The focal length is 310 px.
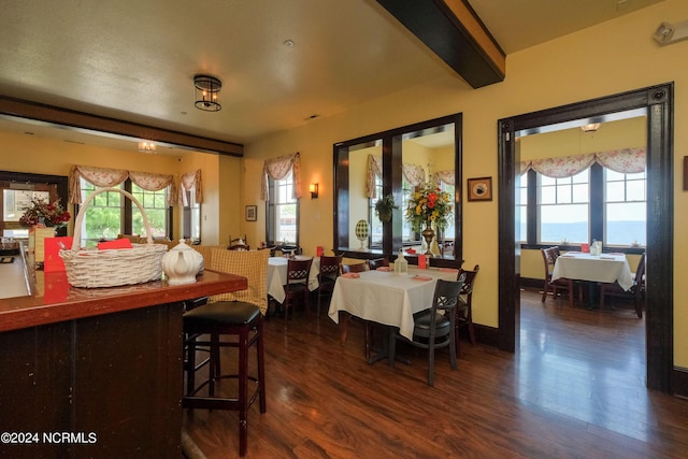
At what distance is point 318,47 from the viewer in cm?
313

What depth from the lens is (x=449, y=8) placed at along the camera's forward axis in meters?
2.23

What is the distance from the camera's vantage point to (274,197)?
6.48 meters

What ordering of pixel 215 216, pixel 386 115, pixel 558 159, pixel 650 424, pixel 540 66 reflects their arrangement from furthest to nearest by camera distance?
pixel 215 216 → pixel 558 159 → pixel 386 115 → pixel 540 66 → pixel 650 424

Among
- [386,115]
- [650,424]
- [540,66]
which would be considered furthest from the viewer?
[386,115]

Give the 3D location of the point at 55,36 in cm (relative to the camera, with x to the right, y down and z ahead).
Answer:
(-265, -178, 289)

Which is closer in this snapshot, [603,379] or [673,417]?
[673,417]

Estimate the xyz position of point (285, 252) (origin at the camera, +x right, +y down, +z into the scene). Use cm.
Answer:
(-106, 41, 571)

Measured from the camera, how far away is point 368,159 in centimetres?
606

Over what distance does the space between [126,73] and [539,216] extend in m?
7.09

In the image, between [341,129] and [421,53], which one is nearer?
[421,53]

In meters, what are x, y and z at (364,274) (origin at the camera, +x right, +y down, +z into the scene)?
(0.22, 0.48, 3.31)

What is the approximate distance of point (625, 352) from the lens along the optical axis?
3.12m

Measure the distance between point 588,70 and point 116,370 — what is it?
13.0 ft

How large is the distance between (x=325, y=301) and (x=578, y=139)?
212 inches

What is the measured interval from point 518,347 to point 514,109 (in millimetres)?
2448

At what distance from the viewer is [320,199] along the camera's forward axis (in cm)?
532

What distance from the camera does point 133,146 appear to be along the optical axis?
718 centimetres

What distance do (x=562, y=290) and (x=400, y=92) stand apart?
4339 millimetres

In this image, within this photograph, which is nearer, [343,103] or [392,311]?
[392,311]

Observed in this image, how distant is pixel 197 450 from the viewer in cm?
177

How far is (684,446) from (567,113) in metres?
2.57

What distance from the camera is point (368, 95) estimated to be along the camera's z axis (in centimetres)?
432
